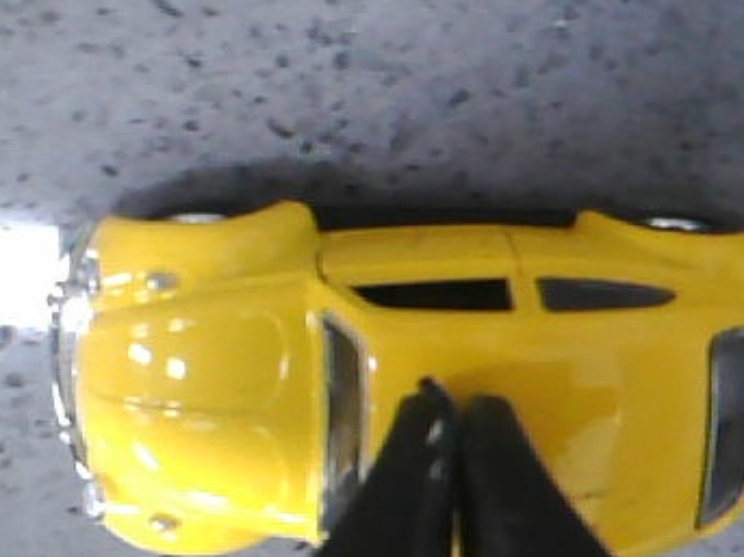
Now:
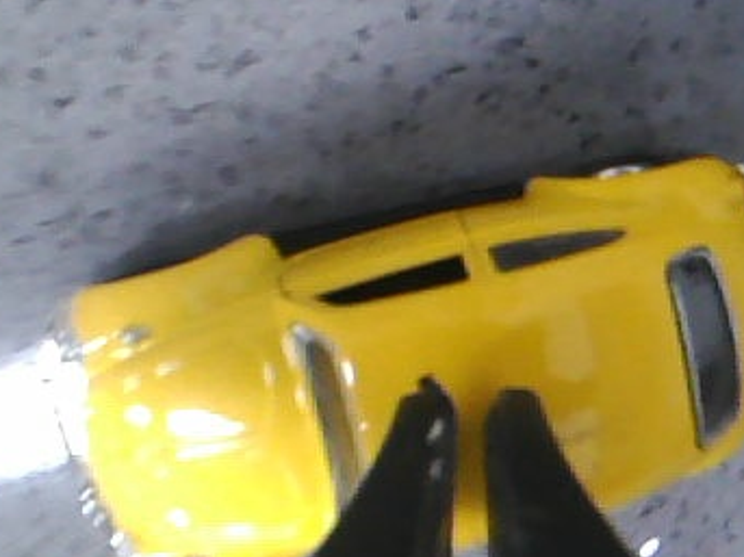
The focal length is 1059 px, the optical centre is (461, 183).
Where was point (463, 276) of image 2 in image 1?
moved
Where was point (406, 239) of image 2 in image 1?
moved
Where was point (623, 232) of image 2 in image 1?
moved
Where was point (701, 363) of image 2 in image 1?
moved
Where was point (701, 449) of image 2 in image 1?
moved
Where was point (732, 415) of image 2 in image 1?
moved
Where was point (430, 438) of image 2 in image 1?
on the gripper
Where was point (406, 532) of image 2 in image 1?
on the gripper
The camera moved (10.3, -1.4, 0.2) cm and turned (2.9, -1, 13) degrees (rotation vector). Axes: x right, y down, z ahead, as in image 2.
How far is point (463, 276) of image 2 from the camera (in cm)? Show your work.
Same point in image 1: it moved, so can't triangulate
Estimated depth ~ 13.5 cm
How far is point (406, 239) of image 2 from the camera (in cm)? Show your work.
Same point in image 1: it moved, so can't triangulate
Estimated depth ~ 13.7 cm
